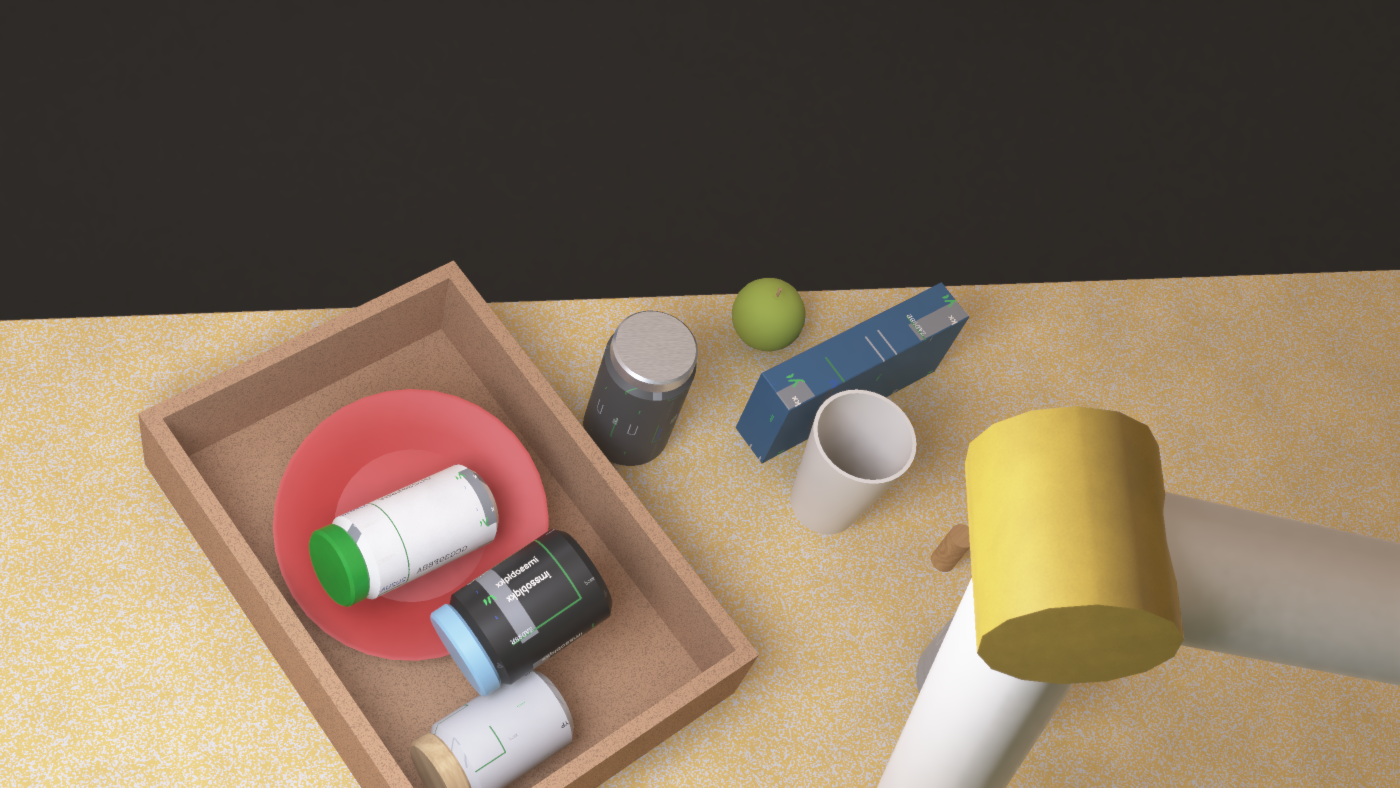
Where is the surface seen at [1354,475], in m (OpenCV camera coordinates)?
(0.566, 0.071, 1.469)

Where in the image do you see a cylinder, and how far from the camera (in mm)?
(951, 548), 1302 mm

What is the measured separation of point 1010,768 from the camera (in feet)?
2.746

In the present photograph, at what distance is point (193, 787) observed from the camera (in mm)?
1126

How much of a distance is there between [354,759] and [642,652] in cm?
22.6

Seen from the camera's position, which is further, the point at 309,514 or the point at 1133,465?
the point at 309,514

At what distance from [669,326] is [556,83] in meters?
1.163

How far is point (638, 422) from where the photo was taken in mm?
1255

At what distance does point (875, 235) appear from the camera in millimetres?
2311

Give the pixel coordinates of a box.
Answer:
[850, 365]

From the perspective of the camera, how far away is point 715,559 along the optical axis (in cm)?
129.5

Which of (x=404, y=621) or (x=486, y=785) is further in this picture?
(x=404, y=621)

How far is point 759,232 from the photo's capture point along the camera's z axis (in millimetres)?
2271

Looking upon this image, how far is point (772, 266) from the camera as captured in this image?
7.371 feet

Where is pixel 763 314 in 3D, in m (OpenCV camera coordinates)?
(0.051, -0.064, 1.358)

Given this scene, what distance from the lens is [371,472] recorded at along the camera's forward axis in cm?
121.4

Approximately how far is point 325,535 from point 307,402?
19.5 cm

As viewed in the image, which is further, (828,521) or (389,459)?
(828,521)

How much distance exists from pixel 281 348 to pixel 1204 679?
2.466 ft
